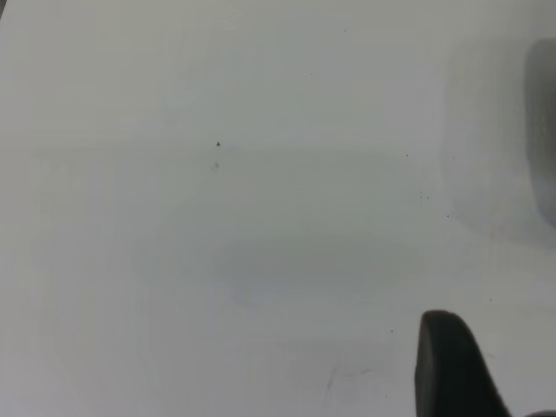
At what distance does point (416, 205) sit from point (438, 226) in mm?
23

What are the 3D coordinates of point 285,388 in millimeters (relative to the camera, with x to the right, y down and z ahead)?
(5, 122, 418)

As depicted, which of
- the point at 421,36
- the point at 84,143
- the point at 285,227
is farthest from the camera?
the point at 421,36

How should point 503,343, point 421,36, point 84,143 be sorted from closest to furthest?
point 503,343, point 84,143, point 421,36

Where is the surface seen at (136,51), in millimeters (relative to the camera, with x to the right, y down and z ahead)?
(-125, -139, 556)

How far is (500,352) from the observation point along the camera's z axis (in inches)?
16.72

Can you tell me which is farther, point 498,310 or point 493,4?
point 493,4

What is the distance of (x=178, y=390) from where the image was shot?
0.421 metres

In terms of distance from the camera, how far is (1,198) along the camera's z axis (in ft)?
1.618

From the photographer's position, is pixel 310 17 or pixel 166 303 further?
pixel 310 17

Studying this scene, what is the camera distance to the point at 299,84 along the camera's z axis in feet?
1.758

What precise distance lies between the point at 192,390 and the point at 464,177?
0.863ft

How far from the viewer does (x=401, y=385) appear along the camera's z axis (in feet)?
1.366

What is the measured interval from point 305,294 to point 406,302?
7.3 cm

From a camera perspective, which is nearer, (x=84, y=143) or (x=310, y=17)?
(x=84, y=143)

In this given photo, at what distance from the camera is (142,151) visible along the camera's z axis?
50.9 centimetres

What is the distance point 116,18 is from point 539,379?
46.3cm

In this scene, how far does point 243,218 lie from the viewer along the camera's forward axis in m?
0.479

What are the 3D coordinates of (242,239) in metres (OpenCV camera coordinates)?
(-0.027, 0.024, 0.471)

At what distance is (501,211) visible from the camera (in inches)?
18.69

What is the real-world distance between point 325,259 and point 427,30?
24.4 cm

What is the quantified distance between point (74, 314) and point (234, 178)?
0.513 ft

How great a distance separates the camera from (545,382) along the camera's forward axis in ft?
1.361
